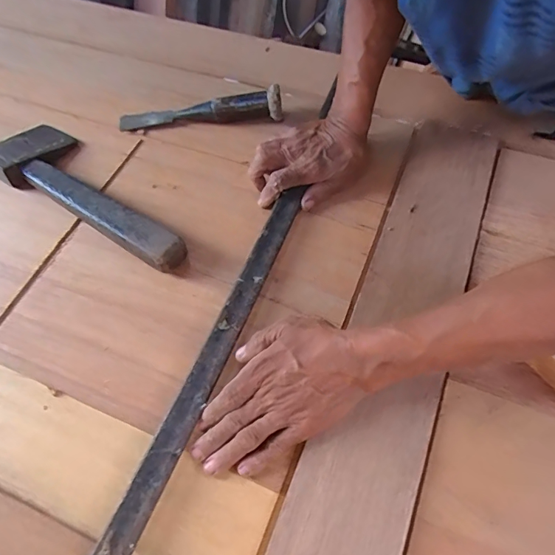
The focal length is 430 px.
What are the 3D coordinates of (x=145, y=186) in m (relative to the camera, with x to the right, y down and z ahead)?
(-0.174, -0.120, 0.566)

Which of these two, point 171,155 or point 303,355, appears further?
point 171,155

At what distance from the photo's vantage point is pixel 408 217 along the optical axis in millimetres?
521

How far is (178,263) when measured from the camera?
49.6 cm

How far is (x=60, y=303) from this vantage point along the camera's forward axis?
482 mm

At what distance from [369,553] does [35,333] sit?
1.287 feet

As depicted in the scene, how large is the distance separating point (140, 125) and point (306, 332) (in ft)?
1.352

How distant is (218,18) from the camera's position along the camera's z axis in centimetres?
136.9

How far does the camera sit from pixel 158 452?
38.6 cm

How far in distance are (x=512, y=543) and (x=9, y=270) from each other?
584mm

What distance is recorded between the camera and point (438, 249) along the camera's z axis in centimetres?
49.8

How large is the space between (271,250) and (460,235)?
8.78 inches

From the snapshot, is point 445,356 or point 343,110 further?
point 343,110

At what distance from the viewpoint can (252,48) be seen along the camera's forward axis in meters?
0.694

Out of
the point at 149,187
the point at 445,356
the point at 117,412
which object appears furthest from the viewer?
the point at 149,187

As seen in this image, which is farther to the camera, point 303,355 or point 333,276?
point 333,276

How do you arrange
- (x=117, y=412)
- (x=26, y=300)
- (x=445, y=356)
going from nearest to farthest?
1. (x=445, y=356)
2. (x=117, y=412)
3. (x=26, y=300)

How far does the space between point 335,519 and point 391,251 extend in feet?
0.926

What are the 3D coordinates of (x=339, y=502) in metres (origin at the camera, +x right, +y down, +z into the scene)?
(0.054, 0.195, 0.373)

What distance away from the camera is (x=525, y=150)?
57.0 cm

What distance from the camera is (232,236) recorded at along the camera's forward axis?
20.71 inches

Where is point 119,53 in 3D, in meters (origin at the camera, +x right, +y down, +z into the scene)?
(-0.253, -0.358, 0.689)

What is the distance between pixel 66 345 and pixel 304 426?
26.5 centimetres
